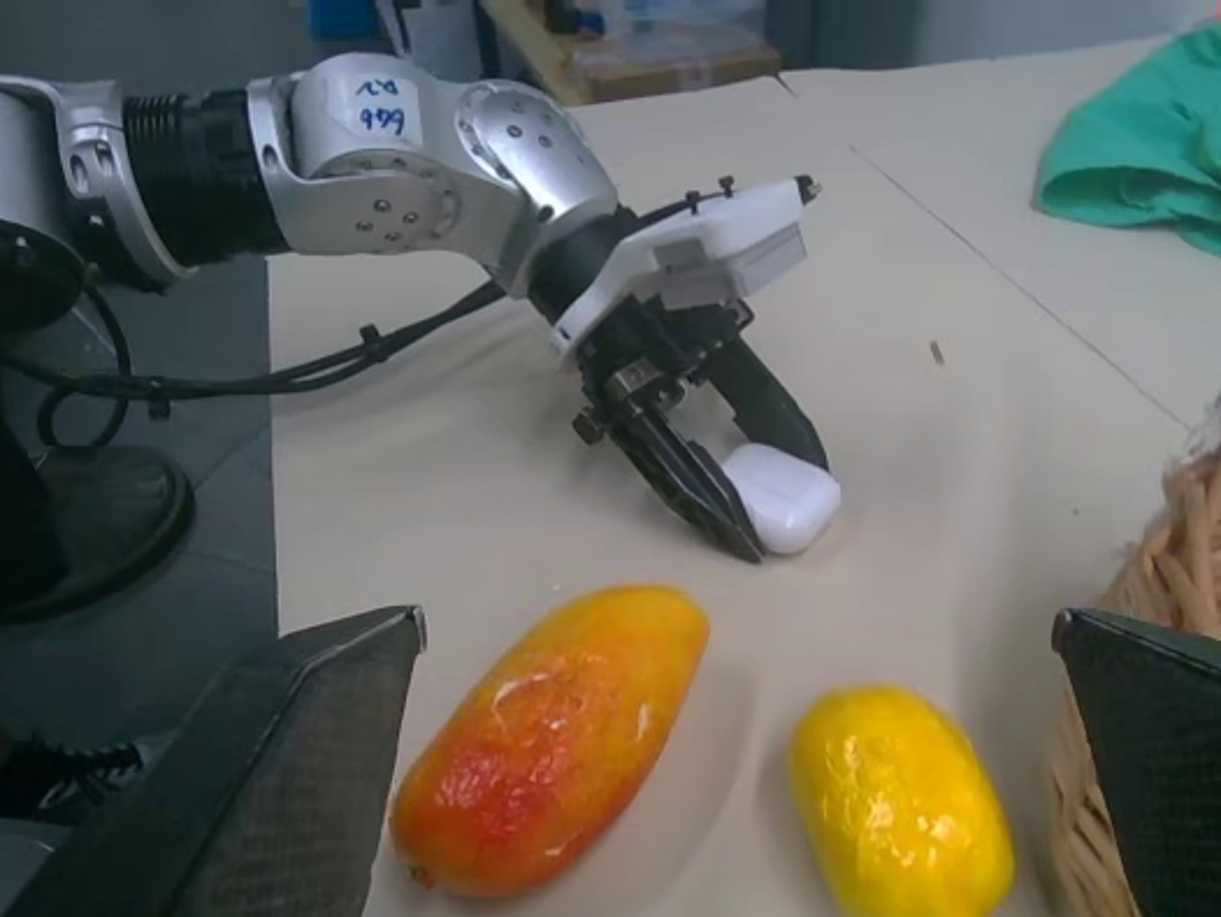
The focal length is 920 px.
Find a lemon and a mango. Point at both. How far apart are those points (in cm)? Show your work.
Lemon: pixel (894, 799), depth ≈ 22.1 cm
Mango: pixel (548, 748), depth ≈ 22.9 cm
Gap across the image ≈ 8.6 cm
Depth gap = 22.9 - 22.1 = 0.8 cm
Straight-line distance = sqrt(gap across the image^2 + depth gap^2) = sqrt(8.6^2 + 0.8^2) = 8.6 cm
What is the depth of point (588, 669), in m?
0.245
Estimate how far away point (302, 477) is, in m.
0.372
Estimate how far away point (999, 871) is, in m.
0.217
